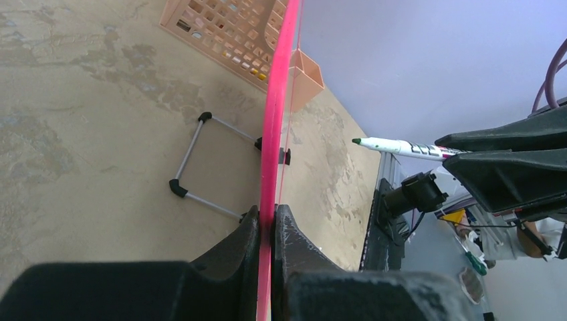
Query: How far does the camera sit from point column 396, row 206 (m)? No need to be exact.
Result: 0.70
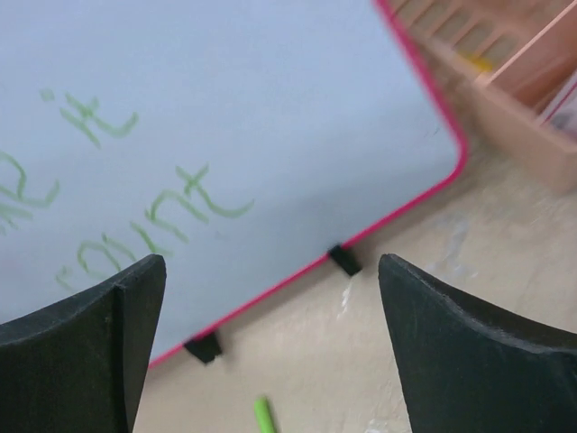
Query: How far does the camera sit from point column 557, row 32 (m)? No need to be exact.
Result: 0.23
